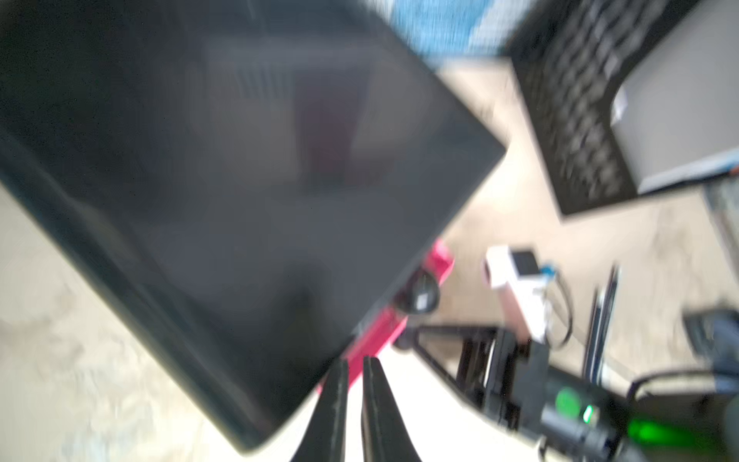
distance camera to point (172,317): 4.0 inches
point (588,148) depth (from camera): 12.7 inches
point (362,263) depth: 4.9 inches
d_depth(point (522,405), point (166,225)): 2.6 inches
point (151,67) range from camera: 4.5 inches
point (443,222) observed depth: 5.6 inches
